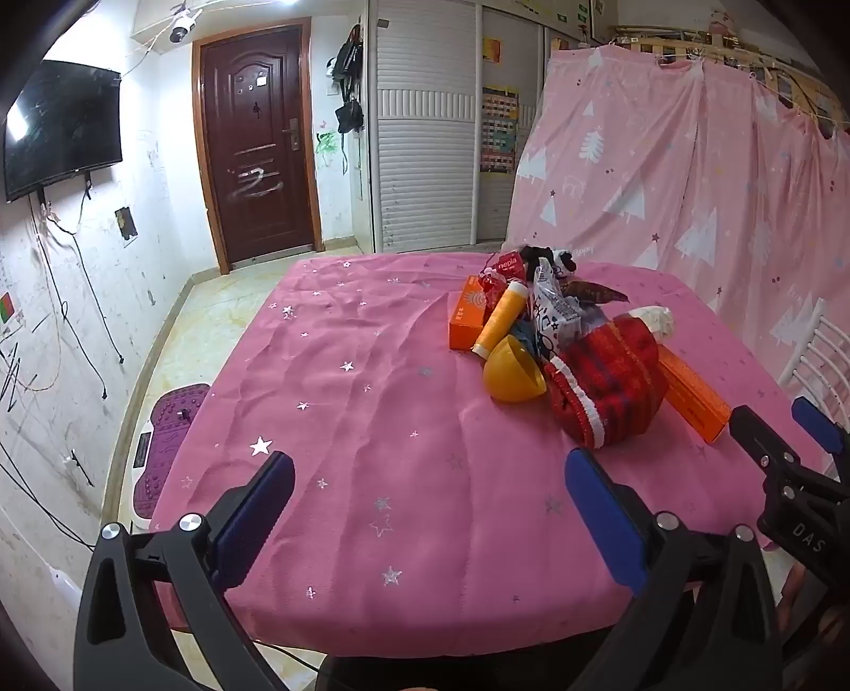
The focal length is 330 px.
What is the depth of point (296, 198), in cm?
221.7
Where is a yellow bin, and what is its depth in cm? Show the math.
Position in the image: (511, 372)
Endpoints: (494, 348), (525, 400)
Apparent span = √((525 − 494)² + (400 − 348)²) = 61 px
Actual span ≈ 3.7 cm
Distance from the camera = focal length × actual span ÷ apparent span = 330 × 3.7 ÷ 61 = 20.0 cm
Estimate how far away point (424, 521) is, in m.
0.14
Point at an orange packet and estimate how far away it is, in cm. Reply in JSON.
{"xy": [467, 318], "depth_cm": 24.3}
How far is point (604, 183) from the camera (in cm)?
113.7
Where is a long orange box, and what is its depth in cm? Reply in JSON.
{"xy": [691, 397], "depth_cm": 18.1}
